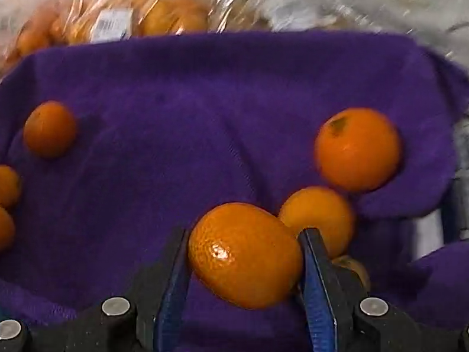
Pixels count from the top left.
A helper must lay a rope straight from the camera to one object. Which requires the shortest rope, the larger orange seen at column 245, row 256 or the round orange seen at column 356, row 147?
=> The larger orange.
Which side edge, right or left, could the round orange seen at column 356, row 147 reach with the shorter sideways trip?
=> Right.
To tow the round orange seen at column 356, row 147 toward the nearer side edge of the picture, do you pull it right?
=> Yes.
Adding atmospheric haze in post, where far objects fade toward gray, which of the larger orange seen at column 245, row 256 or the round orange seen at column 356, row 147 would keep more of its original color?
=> The larger orange.
